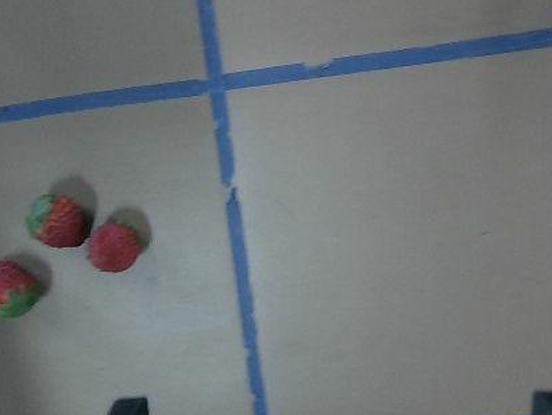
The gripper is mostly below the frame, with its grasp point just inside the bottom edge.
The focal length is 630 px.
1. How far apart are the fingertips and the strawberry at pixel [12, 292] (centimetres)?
approximately 29.9cm
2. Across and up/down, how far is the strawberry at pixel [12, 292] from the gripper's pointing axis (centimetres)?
left by 18.8cm / down by 3.5cm
